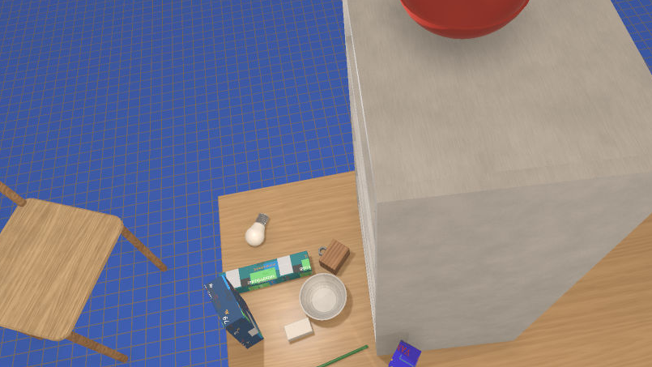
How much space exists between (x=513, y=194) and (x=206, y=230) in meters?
1.94

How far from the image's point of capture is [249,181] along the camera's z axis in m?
2.33

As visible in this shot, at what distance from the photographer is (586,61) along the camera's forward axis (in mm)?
473

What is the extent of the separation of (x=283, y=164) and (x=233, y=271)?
4.328 feet

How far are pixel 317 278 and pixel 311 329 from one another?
107mm

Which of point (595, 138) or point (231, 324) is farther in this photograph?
point (231, 324)

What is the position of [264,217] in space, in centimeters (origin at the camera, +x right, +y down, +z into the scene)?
(-14.1, 7.8, 113.7)

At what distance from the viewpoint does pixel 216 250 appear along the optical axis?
2.17m

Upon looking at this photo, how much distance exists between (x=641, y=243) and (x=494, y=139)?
0.84 m

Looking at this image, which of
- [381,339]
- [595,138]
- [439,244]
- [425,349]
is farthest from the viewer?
[425,349]

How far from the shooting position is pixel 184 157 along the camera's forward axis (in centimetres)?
243.2

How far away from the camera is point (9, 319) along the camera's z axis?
5.297ft

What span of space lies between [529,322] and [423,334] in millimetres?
187

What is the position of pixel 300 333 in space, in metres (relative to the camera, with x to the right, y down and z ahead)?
(-0.051, 0.305, 1.014)

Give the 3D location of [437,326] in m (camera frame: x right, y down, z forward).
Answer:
(0.187, 0.240, 0.827)

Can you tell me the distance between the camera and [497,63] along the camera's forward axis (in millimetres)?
482

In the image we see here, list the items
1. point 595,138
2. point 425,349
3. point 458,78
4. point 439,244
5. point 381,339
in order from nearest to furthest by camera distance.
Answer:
1. point 595,138
2. point 458,78
3. point 439,244
4. point 381,339
5. point 425,349

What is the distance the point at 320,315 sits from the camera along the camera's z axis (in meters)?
1.03

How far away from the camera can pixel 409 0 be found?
0.51 metres

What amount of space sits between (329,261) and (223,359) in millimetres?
1095

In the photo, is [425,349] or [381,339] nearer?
[381,339]

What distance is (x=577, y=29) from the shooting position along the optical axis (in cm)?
49.5

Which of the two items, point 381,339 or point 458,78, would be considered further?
point 381,339
